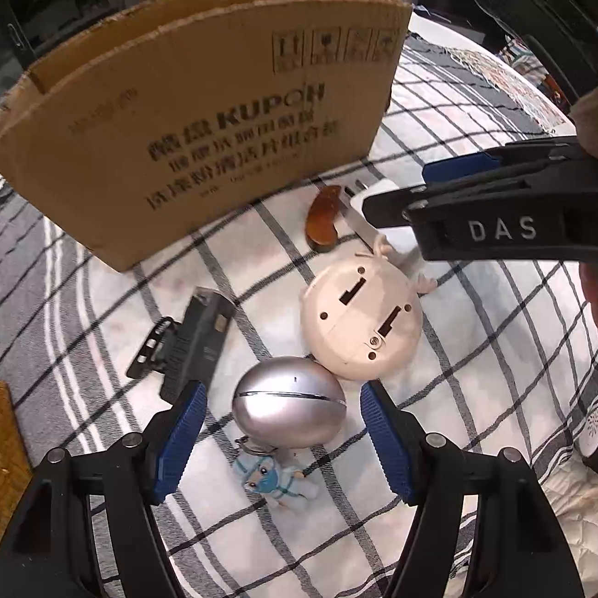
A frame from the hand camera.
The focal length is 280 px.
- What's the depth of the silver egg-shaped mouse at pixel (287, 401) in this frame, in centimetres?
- The silver egg-shaped mouse at pixel (287, 401) lies at roughly 13.9 centimetres from the camera.
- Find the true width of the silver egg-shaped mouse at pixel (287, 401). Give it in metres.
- For the silver egg-shaped mouse at pixel (287, 401), the width is 0.061 metres.
